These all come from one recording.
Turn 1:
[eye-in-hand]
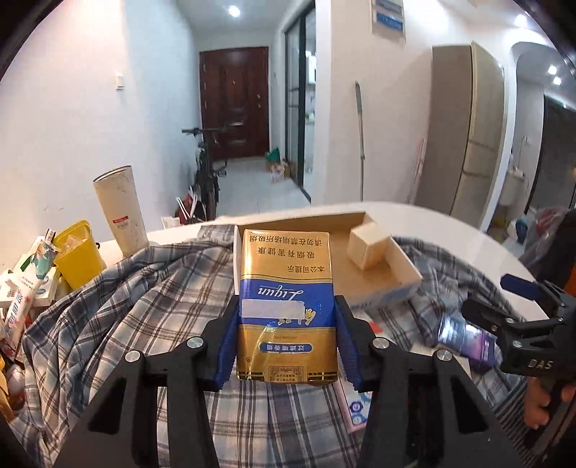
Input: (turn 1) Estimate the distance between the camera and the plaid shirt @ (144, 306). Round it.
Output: Approximately 24 cm.
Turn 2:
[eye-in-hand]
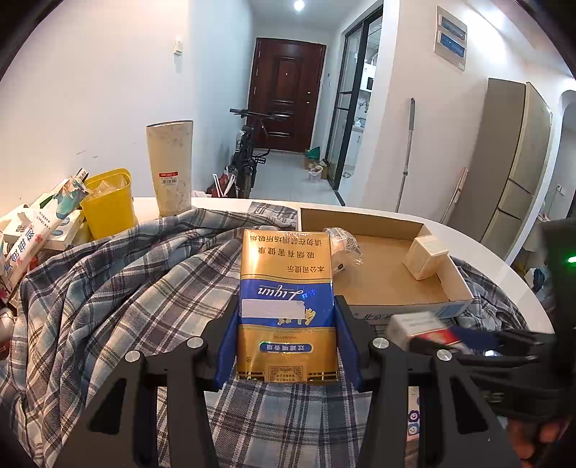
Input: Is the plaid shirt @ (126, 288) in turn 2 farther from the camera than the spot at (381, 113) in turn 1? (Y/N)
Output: N.
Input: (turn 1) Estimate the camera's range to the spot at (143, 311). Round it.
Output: Approximately 24 cm.
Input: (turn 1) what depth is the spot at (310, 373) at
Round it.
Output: Approximately 9 cm.
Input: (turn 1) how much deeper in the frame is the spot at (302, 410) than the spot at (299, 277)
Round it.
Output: Approximately 5 cm.
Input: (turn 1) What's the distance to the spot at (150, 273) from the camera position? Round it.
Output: Approximately 28 cm.
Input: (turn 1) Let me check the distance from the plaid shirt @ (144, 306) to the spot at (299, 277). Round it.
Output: Approximately 25 cm.
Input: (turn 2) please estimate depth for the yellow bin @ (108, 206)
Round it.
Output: Approximately 25 cm.
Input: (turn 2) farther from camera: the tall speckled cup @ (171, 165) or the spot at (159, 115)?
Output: The spot at (159, 115).
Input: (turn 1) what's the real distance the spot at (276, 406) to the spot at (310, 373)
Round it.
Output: Approximately 13 cm.
